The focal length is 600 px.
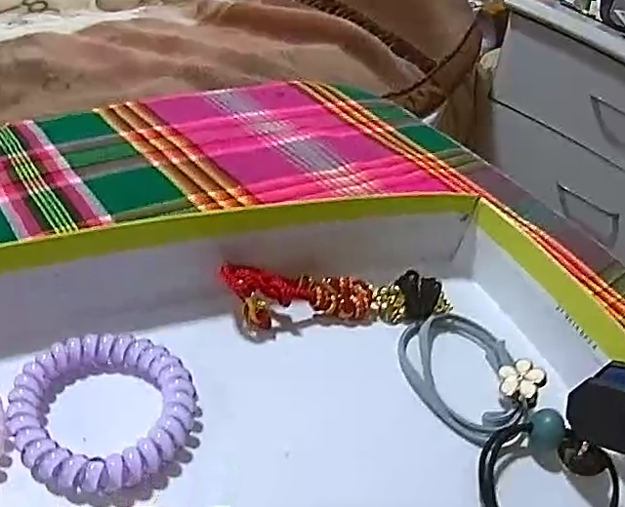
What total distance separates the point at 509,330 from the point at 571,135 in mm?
684

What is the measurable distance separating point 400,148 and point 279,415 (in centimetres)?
23.3

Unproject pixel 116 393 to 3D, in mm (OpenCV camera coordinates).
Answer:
(-55, 39, 159)

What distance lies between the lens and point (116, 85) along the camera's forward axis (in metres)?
0.527

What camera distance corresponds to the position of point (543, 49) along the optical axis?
0.789 metres

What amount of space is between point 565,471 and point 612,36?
0.788 meters

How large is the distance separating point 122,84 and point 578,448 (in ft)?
1.601

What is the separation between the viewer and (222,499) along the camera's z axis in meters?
0.141

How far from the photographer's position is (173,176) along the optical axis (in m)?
0.275

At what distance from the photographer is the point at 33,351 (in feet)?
0.543

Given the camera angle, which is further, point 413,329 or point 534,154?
point 534,154

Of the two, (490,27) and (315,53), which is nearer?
(315,53)

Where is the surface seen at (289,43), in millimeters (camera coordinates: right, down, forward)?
(-16, -265, 727)

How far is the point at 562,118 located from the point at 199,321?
772 mm

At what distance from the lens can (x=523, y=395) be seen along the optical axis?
184 millimetres

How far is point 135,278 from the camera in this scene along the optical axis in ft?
0.600

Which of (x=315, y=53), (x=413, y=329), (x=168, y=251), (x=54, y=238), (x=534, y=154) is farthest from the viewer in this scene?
(x=534, y=154)

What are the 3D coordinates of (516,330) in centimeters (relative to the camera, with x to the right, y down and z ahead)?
(8.4, 2.7, 23.5)

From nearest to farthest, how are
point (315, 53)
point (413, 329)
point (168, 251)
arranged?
point (168, 251) < point (413, 329) < point (315, 53)

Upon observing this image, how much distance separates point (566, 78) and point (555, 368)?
0.695m

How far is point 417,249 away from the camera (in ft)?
0.792

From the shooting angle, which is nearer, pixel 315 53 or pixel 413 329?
pixel 413 329

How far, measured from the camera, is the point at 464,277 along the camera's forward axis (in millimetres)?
255
